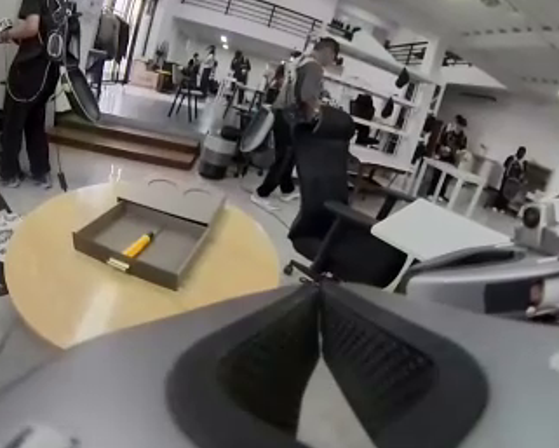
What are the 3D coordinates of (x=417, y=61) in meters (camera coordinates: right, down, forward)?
(4.170, -4.764, 6.251)

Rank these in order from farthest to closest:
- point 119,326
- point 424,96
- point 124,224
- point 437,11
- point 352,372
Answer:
1. point 424,96
2. point 437,11
3. point 124,224
4. point 119,326
5. point 352,372

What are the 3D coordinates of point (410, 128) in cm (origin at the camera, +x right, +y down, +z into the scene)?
(205.8, -144.5, 361.7)

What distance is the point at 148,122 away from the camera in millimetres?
3136

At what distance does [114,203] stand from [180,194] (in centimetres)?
18.3

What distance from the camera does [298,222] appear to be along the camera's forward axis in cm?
132.2

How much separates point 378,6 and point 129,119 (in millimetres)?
3718

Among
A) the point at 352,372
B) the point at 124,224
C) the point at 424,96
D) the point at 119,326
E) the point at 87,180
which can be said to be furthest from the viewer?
the point at 424,96

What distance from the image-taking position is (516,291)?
12.9cm

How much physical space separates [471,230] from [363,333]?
1290 mm

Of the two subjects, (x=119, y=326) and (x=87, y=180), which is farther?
(x=87, y=180)

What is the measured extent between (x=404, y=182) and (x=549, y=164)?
143.39 inches

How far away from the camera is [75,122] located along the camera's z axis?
2627mm

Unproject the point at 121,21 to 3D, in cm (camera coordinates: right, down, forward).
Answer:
(-285.4, -323.2, 331.4)

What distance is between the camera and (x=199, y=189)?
763 millimetres

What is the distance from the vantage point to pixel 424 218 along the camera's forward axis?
1.069m

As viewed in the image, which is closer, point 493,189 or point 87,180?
point 87,180

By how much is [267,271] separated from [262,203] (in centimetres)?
200.2

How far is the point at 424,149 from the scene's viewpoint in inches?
135.40

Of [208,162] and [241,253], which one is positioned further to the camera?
[208,162]

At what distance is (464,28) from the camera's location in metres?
2.617

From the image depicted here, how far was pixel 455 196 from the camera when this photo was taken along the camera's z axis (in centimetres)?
301.3

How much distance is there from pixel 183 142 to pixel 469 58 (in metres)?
4.685
